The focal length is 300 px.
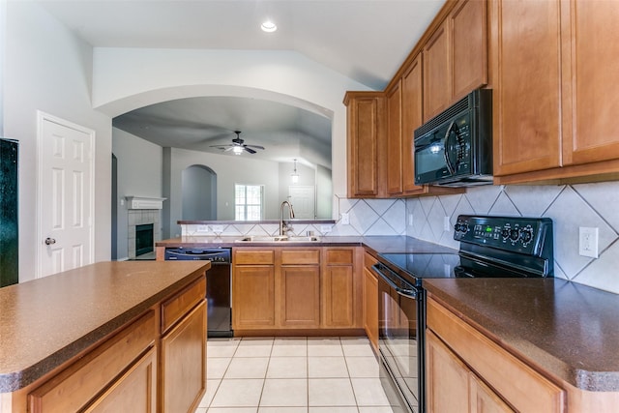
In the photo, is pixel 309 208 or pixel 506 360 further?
pixel 309 208

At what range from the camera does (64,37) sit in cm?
280

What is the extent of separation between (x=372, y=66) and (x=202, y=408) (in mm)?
2954

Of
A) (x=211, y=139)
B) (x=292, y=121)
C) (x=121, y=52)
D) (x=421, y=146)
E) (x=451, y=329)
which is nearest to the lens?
(x=451, y=329)

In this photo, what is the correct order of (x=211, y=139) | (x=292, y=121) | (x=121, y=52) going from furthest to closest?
(x=211, y=139) → (x=292, y=121) → (x=121, y=52)

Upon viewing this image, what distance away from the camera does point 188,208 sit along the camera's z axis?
8.74 metres

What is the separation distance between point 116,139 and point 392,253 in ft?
19.6

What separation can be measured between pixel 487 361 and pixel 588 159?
0.65 meters

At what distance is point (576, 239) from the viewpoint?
1.21 m

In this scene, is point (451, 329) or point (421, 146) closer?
point (451, 329)

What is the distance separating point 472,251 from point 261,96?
266 centimetres

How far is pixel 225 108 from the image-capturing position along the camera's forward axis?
471cm

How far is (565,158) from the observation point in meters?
0.94

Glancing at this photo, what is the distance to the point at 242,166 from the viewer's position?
927 centimetres

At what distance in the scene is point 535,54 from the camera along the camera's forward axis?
1.05 m

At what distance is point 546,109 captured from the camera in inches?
39.7

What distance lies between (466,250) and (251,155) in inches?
307

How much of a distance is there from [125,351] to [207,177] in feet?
28.8

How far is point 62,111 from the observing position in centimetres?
282

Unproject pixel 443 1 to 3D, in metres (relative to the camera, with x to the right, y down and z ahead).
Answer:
(0.80, -1.22, 1.77)

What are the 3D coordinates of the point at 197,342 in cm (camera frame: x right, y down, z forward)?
(-60, 73, 160)

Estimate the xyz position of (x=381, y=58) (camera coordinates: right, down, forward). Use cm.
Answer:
(62, -128, 258)
